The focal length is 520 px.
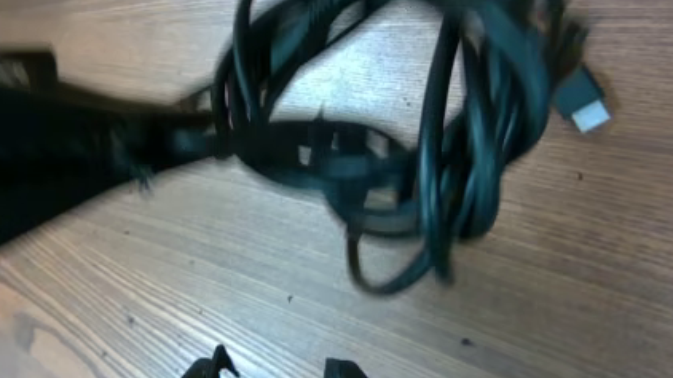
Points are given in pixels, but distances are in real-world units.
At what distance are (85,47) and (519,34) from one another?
46.9cm

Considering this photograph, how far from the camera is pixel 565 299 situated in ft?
0.909

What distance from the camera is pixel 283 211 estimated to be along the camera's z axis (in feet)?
1.203

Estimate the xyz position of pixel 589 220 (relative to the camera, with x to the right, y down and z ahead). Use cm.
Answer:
(12.5, 1.6, 27.3)

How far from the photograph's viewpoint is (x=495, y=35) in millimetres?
148

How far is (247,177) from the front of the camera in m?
0.383

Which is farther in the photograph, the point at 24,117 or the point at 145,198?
the point at 145,198

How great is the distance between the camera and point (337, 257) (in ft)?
1.128

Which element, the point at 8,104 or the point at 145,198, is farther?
the point at 145,198

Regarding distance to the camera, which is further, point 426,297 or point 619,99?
point 426,297

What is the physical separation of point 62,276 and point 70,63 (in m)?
0.222

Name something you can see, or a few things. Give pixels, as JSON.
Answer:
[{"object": "cables", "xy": [410, 115]}]

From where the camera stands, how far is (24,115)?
12.3 centimetres

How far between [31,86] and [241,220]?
0.266 metres

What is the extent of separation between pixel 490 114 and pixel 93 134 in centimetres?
10.8

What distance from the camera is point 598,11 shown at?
0.274 m

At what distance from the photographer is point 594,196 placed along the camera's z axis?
0.272 metres

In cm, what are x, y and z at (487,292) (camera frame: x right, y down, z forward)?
(8.2, 5.8, 29.6)
